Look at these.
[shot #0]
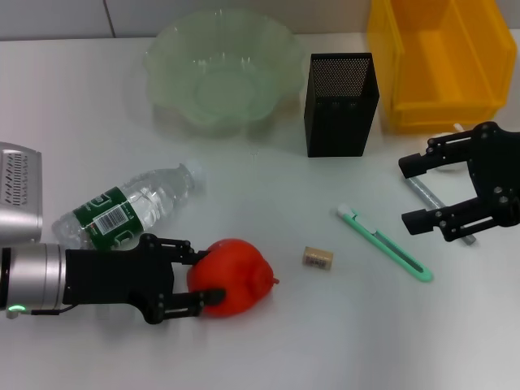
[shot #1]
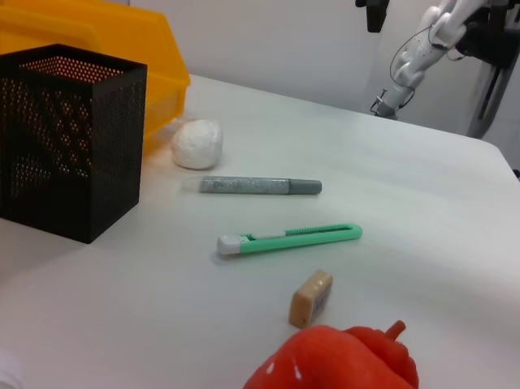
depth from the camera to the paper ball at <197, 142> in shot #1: 45.0 cm
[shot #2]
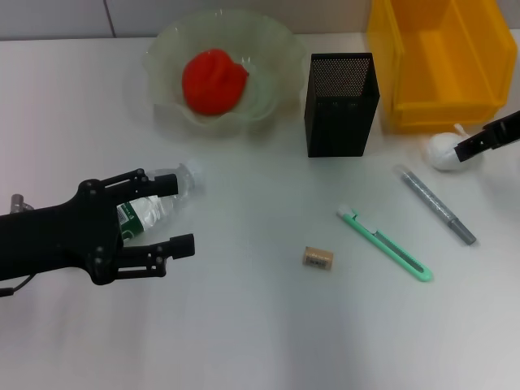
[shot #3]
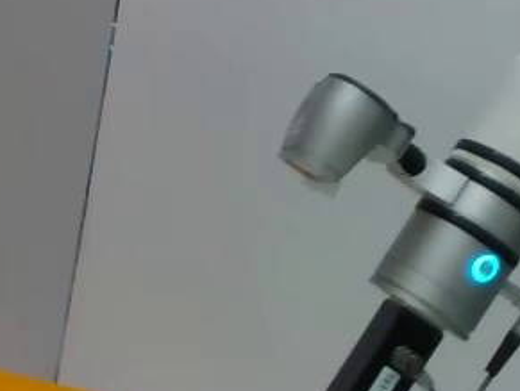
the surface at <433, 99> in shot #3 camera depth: 86.5 cm
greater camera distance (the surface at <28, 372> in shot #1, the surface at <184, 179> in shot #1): the surface at <184, 179> in shot #1
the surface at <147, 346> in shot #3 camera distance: 92.4 cm
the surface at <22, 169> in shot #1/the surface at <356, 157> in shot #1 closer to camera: the surface at <22, 169> in shot #1
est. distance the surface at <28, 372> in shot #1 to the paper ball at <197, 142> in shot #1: 25.8 cm
